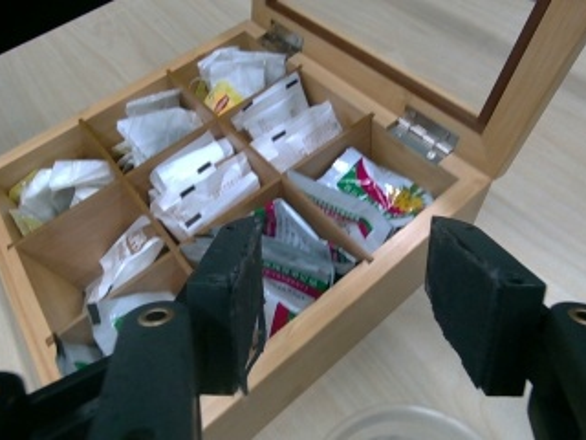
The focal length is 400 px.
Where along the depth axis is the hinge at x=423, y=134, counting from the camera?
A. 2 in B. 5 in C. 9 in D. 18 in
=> C
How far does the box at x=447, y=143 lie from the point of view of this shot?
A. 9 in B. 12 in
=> A
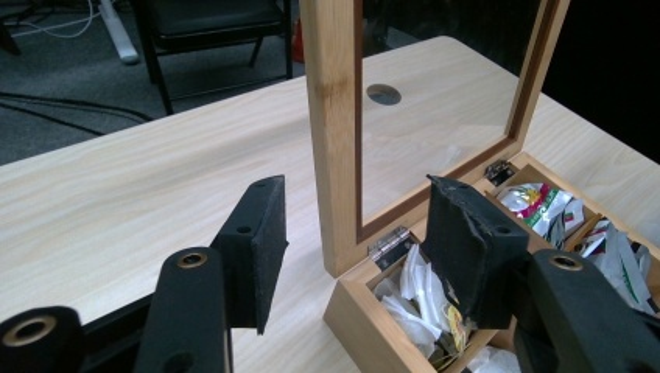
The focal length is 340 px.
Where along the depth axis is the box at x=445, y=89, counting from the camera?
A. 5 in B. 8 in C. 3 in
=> B
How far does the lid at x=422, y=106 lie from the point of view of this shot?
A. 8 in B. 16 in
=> A
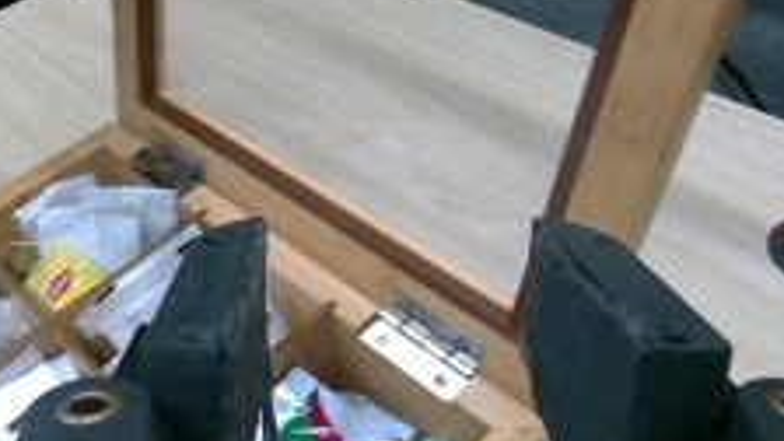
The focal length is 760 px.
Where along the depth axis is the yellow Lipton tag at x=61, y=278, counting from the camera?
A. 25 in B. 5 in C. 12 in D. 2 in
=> C
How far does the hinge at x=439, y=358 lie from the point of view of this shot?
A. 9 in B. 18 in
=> A
